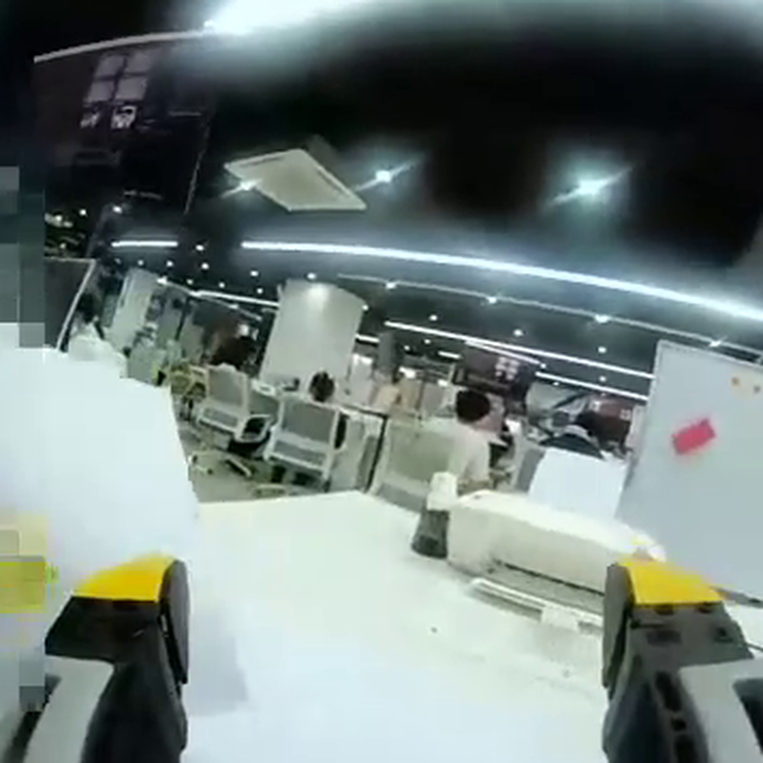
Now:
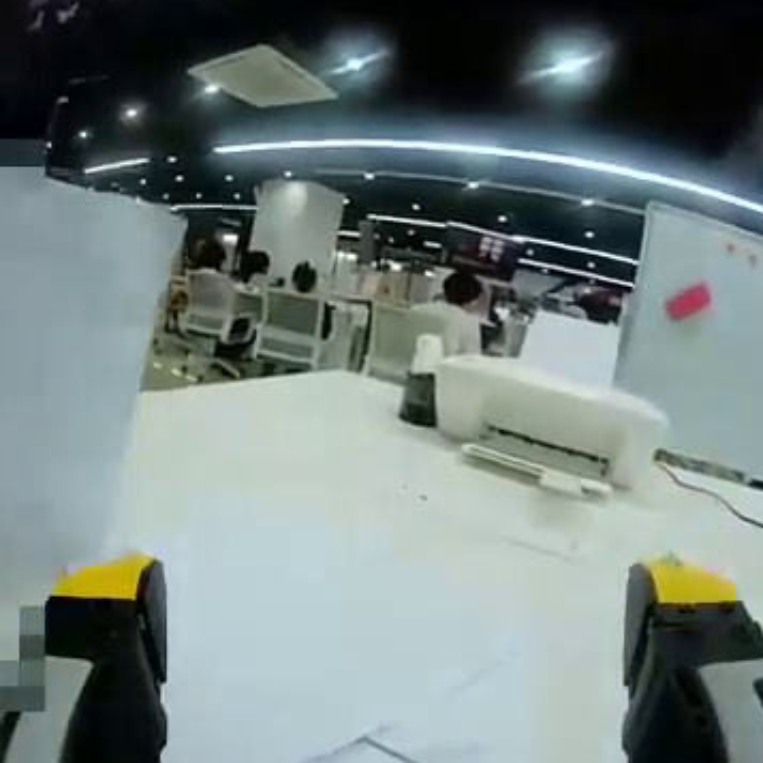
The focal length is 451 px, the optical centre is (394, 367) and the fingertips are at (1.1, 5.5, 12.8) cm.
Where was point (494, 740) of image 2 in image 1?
out of view
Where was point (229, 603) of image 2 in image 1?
[260, 720]
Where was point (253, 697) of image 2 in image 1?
out of view
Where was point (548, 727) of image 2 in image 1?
out of view
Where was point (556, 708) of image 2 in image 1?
out of view
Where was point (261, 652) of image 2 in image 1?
[287, 762]
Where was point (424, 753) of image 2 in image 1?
out of view
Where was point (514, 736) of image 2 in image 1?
out of view
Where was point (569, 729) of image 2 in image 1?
out of view
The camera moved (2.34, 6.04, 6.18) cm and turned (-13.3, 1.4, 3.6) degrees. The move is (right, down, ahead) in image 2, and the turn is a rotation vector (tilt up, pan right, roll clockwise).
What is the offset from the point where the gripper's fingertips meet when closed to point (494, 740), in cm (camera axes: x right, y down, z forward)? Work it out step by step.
Same point in image 1: out of view, so can't triangulate
Depth ≈ 20.0 cm
Right of the camera ≈ 6.1 cm
Down from the camera ≈ 22.9 cm
From the fingertips = (right, down, depth) - fingertips = (6.1, 22.9, 20.0) - (1.1, 5.5, 12.8) = (5.0, 17.4, 7.2) cm
Between the fingers? no
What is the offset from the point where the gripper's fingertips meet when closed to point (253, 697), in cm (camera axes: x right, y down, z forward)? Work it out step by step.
Same point in image 1: out of view, so can't triangulate
Depth ≈ 20.7 cm
Right of the camera ≈ -8.5 cm
Down from the camera ≈ 19.9 cm
From the fingertips = (right, down, depth) - fingertips = (-8.5, 19.9, 20.7) - (1.1, 5.5, 12.8) = (-9.6, 14.4, 7.9) cm
Between the fingers? no
